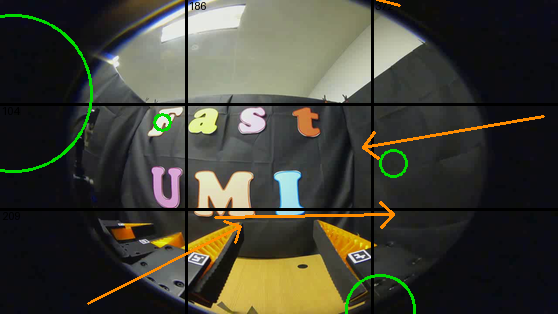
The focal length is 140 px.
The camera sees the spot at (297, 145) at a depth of 86 cm.
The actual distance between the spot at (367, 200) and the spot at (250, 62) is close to 226 cm.
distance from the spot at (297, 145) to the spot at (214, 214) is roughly 69 cm
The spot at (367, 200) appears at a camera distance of 69 cm.
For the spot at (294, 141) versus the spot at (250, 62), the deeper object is the spot at (250, 62).
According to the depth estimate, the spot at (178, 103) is 87 cm from the camera.
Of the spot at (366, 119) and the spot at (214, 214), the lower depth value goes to the spot at (214, 214).
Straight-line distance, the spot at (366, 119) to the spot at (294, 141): 54 cm.
